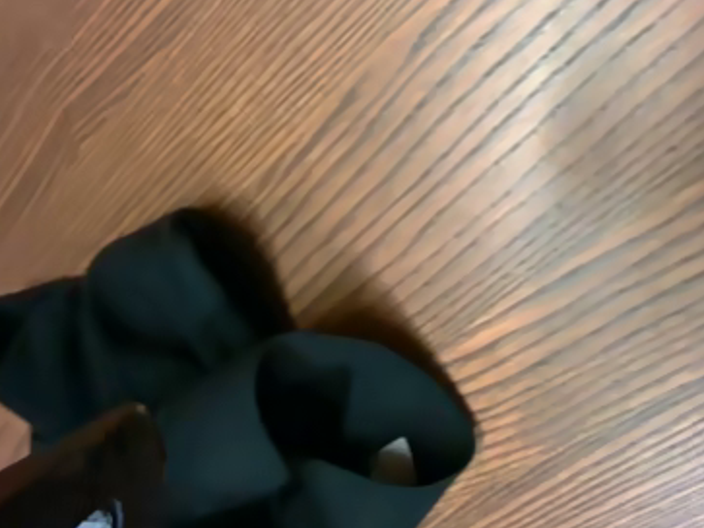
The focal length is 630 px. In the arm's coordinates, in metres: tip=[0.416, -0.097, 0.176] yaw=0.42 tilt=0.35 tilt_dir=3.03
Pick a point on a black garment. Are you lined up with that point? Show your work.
Black garment: at (278, 402)
Going straight down, the gripper lands at: (574, 188)
Error right in the image ~ -0.132 m
Error up in the image ~ -0.111 m
Image right, in the arm's axes = (cos(yaw), sin(yaw)) = (cos(0.42), sin(0.42)) = (0.913, 0.408)
Image up, in the arm's axes = (-sin(yaw), cos(yaw)) = (-0.408, 0.913)
Move = error right * image right + error up * image up = -0.132 * (0.913, 0.408) + (-0.111) * (-0.408, 0.913) = (-0.075, -0.155) m
Target = tip + move = (0.416, -0.097) + (-0.075, -0.155) = (0.341, -0.252) m
Distance to move = sqrt((-0.075)**2 + (-0.155)**2) = 0.172 m
Lined up (within 0.02 m)? 0.172 >= 0.02, so no
